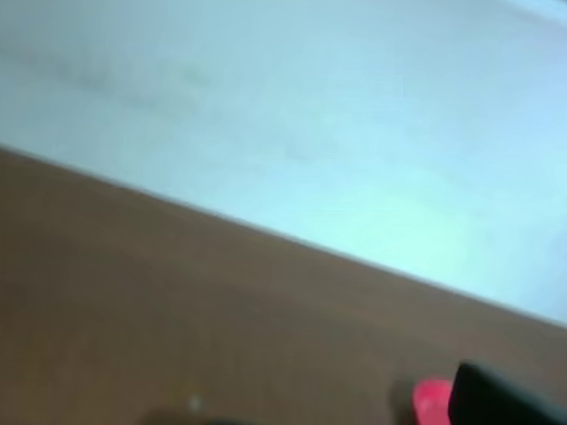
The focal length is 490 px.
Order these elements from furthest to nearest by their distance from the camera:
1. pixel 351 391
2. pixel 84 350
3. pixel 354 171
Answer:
pixel 354 171
pixel 351 391
pixel 84 350

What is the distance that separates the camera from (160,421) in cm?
35.9

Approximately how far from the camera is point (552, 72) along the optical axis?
0.619 metres

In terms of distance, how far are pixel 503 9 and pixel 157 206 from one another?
460 millimetres

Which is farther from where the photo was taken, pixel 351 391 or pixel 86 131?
pixel 86 131

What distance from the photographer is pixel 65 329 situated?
0.391 meters

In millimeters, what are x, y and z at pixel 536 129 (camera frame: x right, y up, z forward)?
(308, 102, 652)

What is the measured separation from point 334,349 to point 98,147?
39.0 cm

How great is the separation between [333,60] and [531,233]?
1.229 feet

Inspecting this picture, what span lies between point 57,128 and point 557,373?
709mm

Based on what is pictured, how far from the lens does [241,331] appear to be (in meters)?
0.482

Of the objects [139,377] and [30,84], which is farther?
[30,84]

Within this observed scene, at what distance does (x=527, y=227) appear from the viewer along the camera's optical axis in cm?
71.9

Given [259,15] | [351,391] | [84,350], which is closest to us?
[84,350]

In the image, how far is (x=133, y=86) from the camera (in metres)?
0.588

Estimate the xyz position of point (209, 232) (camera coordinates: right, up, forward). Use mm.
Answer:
(-95, -25, 614)

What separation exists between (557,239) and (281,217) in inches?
15.03

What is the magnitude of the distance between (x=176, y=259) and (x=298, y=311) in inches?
5.81

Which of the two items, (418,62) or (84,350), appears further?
(418,62)

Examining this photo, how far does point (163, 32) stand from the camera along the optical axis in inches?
22.08

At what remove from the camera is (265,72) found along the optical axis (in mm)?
592

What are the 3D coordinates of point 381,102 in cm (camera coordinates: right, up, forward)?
(11.6, 13.4, 62.2)

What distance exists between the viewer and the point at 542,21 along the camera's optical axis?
0.590 meters
